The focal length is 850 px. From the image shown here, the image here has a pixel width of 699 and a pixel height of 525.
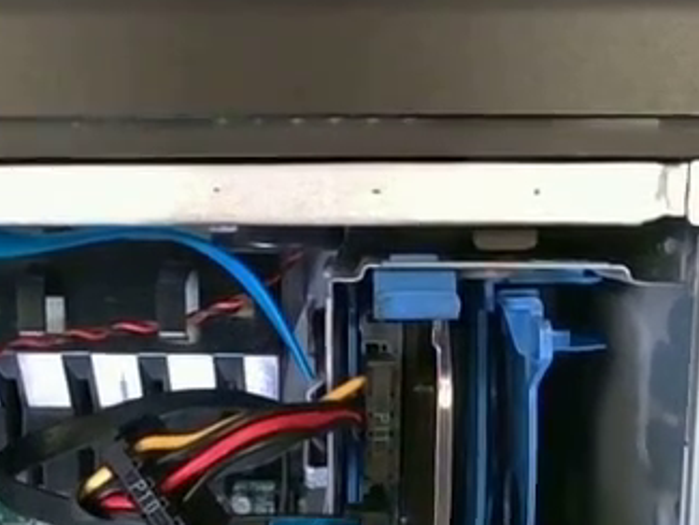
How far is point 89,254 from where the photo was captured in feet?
0.717

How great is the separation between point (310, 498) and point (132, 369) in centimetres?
7.1

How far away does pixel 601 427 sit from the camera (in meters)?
0.214

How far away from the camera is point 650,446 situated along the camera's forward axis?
188mm

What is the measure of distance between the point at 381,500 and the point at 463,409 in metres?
0.043

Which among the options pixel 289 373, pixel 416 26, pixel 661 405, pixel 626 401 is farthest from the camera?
pixel 289 373

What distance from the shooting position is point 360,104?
0.491 ft

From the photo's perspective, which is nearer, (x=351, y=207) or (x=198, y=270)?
(x=351, y=207)

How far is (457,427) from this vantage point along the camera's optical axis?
207 millimetres

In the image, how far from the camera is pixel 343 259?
6.96 inches

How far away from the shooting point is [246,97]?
150 mm

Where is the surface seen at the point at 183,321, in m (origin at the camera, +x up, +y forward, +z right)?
(-0.015, 0.215, -0.042)

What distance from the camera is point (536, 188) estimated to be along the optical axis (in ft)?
0.500

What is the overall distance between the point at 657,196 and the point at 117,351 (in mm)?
136

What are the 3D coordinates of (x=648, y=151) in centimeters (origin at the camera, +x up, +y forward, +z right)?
(1.9, 15.2, 5.2)

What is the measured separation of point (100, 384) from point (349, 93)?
12.1 cm

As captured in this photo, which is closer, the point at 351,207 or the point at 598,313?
the point at 351,207

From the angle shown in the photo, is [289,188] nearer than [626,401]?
Yes

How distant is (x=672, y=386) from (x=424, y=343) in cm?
5.1

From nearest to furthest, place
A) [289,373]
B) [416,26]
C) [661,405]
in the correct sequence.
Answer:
[416,26] < [661,405] < [289,373]

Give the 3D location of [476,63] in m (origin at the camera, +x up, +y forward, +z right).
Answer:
(0.034, 0.150, 0.022)

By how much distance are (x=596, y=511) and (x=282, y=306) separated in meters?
0.096

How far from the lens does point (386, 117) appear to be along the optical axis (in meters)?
0.152
